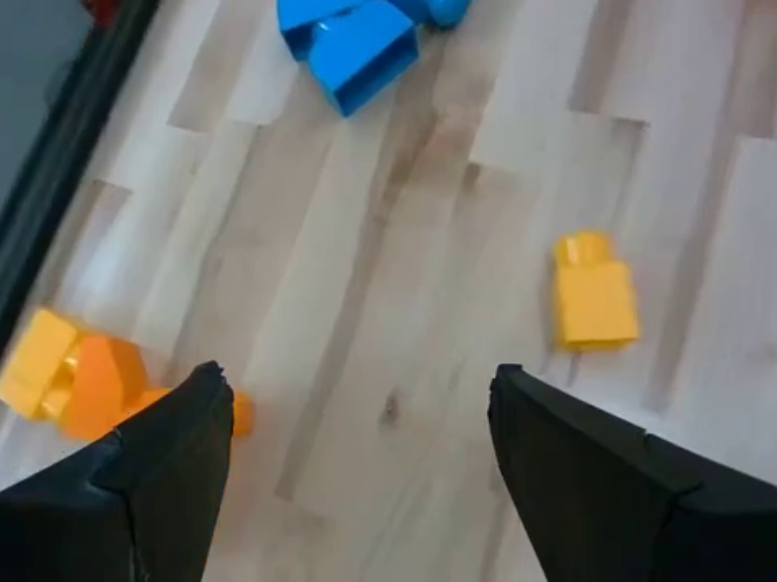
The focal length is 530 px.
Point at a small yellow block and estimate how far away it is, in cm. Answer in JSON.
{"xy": [596, 317], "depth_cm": 24.4}
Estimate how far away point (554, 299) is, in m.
0.280
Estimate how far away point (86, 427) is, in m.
0.311
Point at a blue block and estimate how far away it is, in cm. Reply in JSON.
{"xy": [363, 54], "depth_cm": 31.6}
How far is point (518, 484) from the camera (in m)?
0.091
